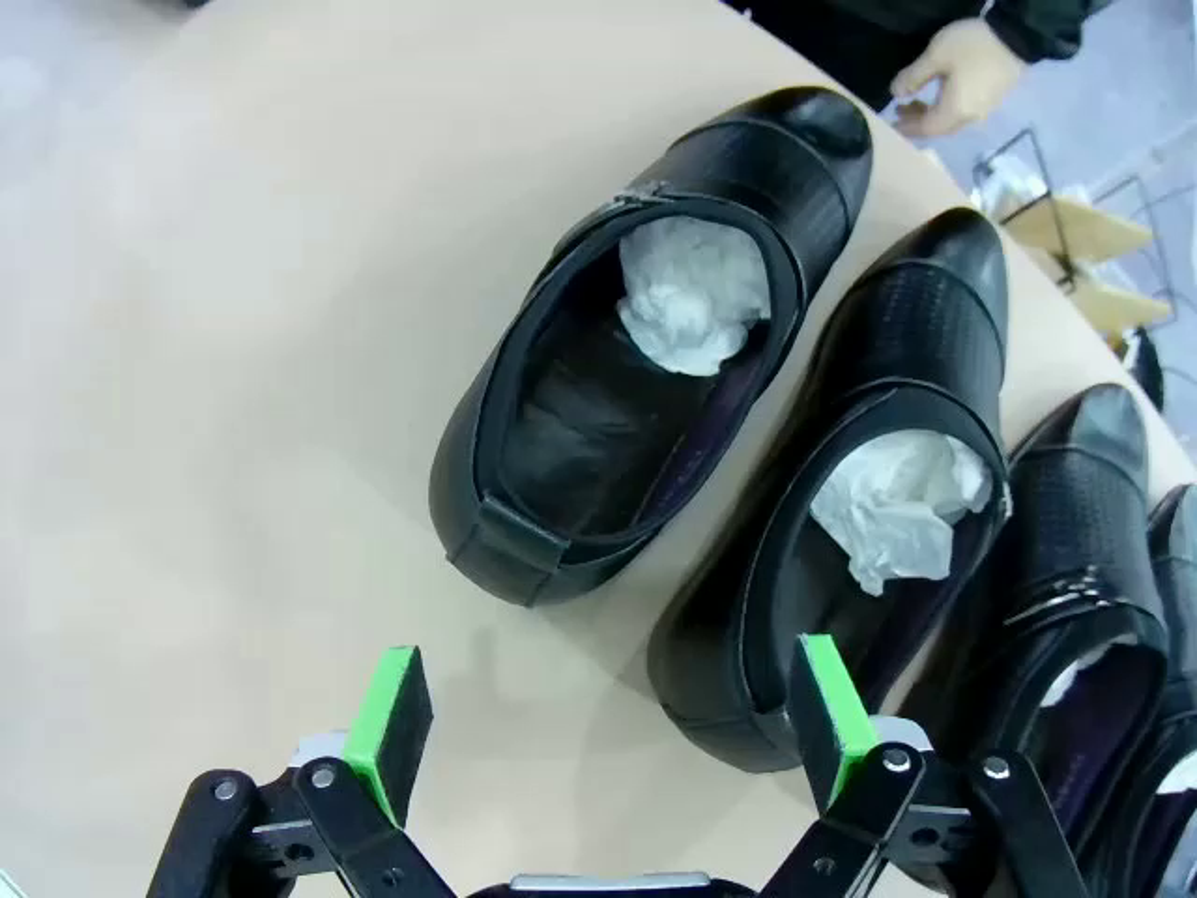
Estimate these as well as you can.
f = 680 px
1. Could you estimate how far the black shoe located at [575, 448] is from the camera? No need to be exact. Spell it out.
twenty-three centimetres
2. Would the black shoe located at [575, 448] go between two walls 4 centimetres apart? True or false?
false
